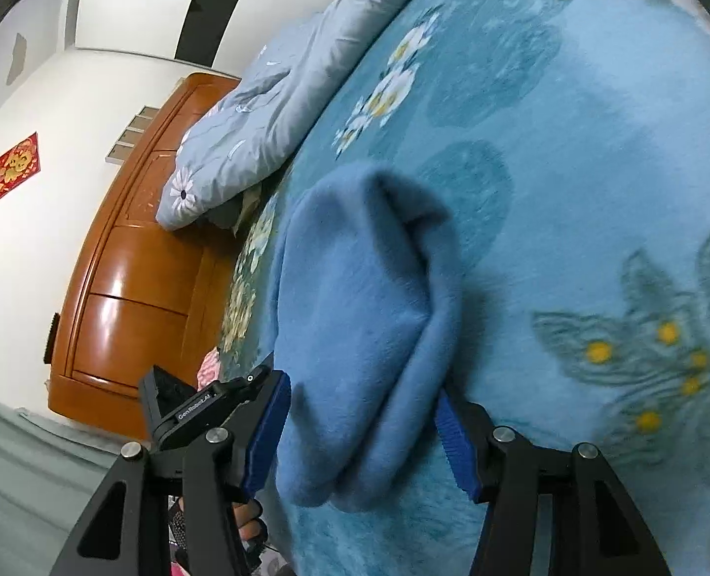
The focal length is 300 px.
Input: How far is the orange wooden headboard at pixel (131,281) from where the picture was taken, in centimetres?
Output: ~79.4 centimetres
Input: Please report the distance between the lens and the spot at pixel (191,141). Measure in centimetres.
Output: ~79.0 centimetres
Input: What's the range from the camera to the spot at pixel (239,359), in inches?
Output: ~23.1 inches
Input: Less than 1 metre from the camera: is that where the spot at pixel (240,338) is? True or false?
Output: true
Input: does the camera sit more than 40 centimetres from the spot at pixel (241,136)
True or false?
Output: true
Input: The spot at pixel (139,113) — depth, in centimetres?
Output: ~110.0 centimetres
